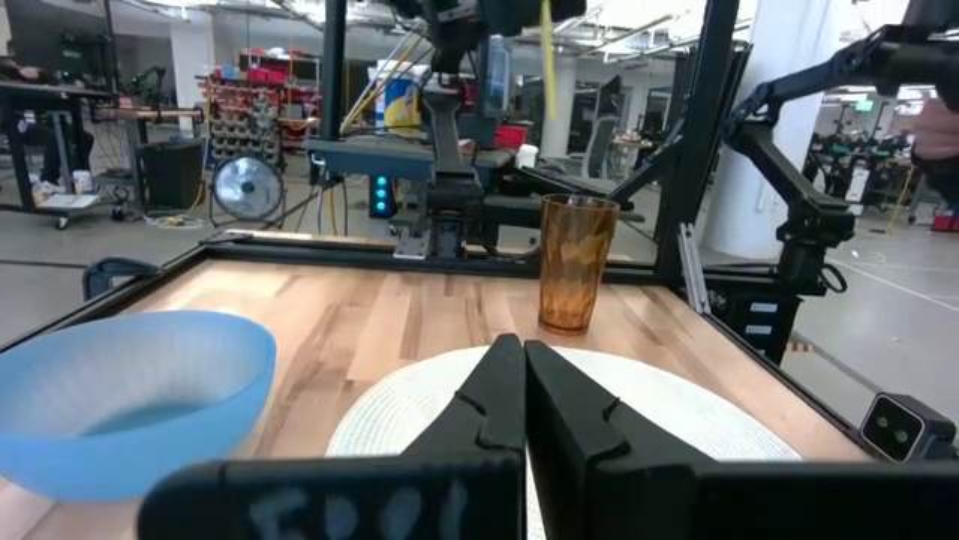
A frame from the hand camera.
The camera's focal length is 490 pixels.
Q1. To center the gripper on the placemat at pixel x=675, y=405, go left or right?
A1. Right

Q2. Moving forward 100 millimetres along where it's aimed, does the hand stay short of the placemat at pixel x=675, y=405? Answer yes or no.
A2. Yes

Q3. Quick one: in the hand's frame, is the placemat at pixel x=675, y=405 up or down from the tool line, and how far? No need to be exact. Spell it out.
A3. One hundred sixty-nine millimetres down

